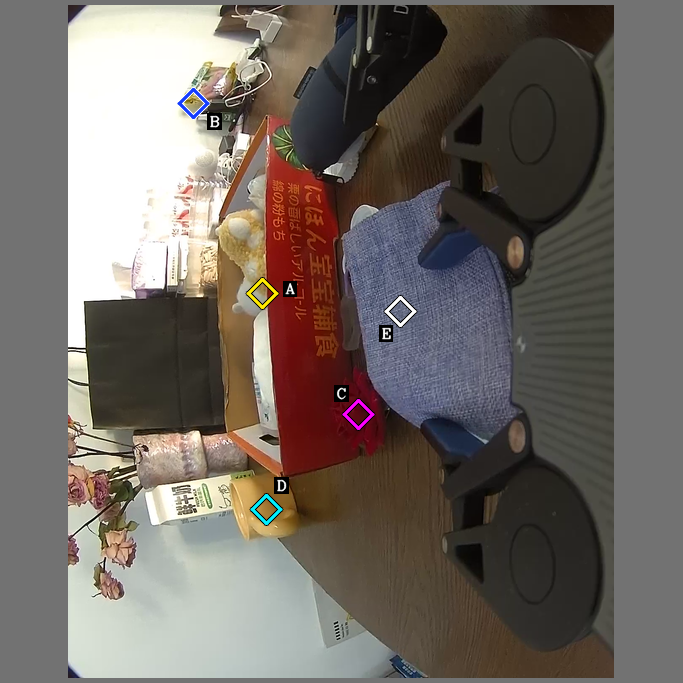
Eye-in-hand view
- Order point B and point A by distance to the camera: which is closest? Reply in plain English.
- Point A is the nearer one.
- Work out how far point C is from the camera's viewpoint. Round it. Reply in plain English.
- Depth: 20 cm.
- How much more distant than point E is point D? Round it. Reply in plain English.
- Point D is 20 cm farther back.
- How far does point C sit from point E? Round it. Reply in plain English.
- Just about 8 cm.
